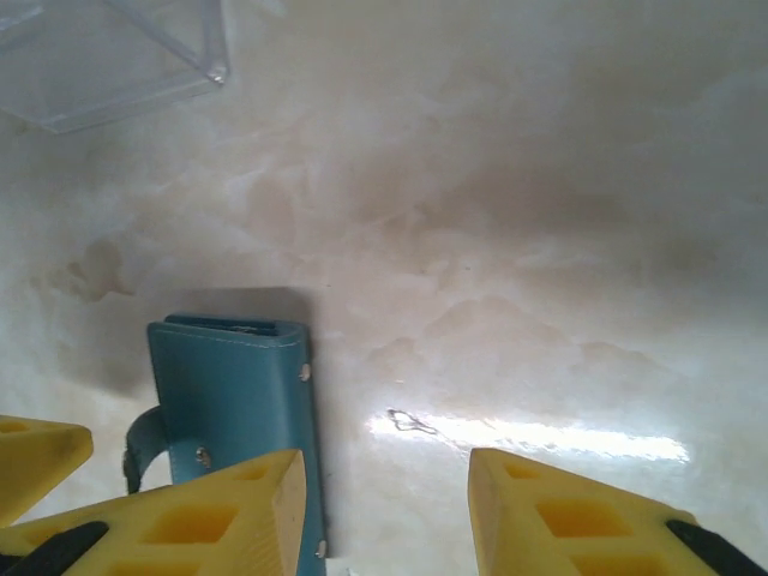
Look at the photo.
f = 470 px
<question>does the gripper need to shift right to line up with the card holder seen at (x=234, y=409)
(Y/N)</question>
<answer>N</answer>
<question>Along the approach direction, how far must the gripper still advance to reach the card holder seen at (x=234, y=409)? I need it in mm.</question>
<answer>~67 millimetres</answer>
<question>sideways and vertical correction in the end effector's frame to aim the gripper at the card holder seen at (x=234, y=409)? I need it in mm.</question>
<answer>54 millimetres left, 40 millimetres down</answer>
